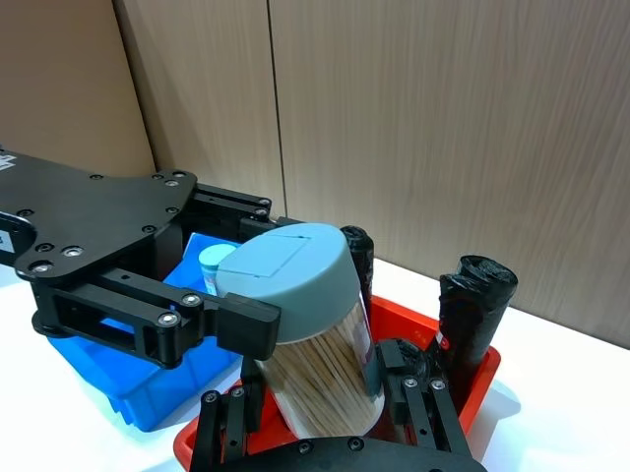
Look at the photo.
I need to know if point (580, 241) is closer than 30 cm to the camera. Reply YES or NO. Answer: NO
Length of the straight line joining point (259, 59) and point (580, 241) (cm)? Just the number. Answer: 50.1
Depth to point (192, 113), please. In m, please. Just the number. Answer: 0.756
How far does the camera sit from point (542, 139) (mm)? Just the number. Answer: 406
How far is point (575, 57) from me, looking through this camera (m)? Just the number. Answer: 0.361
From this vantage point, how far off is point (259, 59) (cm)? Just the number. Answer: 59.7
